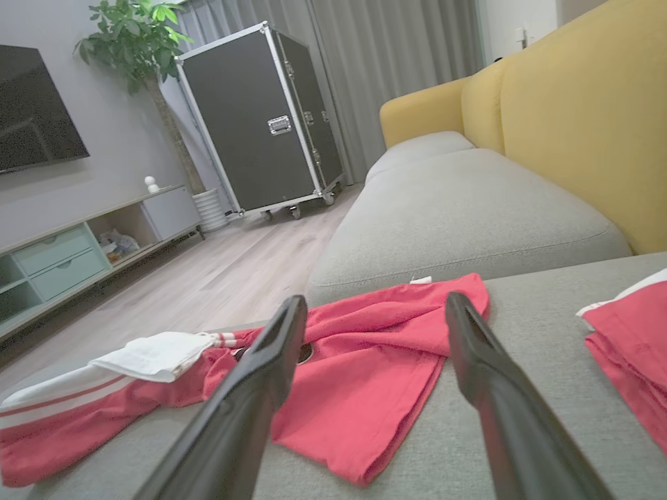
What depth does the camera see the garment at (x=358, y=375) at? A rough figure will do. ~0.3 m
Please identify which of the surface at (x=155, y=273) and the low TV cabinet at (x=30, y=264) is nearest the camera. the low TV cabinet at (x=30, y=264)
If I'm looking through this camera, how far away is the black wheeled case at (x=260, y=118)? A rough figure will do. ~2.6 m
